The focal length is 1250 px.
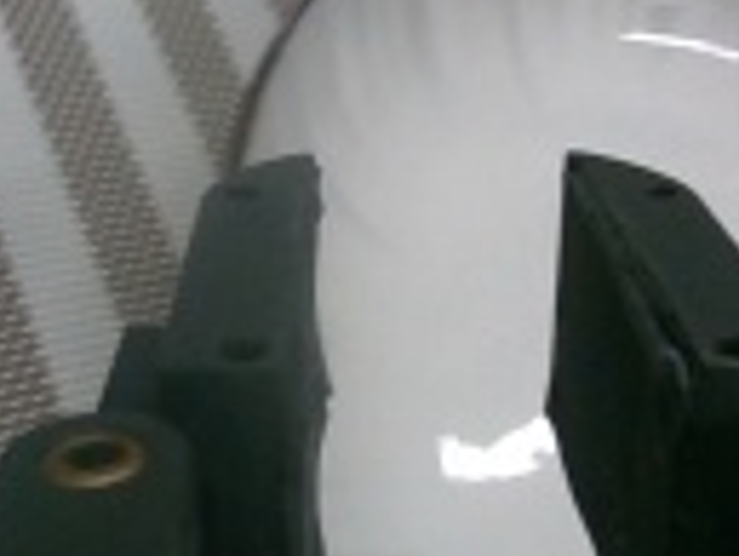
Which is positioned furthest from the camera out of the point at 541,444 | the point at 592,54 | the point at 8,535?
the point at 592,54

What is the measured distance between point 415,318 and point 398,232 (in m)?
0.013

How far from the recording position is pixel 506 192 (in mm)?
200

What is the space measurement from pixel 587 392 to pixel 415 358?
0.285 ft

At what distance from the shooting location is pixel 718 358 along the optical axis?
0.074 metres

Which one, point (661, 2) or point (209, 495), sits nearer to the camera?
point (209, 495)

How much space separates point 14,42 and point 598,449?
12.4cm

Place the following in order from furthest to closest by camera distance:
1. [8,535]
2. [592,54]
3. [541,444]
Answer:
[592,54], [541,444], [8,535]

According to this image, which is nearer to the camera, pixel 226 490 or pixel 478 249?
pixel 226 490

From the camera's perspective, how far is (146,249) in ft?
0.563

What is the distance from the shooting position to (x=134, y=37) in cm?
19.1

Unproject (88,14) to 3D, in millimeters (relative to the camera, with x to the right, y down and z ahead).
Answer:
(-44, -41, 189)

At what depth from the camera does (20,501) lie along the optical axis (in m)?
0.066

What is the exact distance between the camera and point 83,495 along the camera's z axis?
6.7 centimetres

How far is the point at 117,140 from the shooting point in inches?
7.05

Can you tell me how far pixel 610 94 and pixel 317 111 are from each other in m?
0.065

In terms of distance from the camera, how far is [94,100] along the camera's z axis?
18.1 cm

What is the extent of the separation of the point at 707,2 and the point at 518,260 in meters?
0.061

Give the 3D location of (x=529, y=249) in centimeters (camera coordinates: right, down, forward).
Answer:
(2.5, -0.5, 19.7)

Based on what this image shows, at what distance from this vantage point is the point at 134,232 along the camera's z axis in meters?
0.172

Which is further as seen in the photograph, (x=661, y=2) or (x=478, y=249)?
(x=661, y=2)

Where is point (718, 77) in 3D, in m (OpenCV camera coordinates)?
(0.061, -0.036, 0.219)
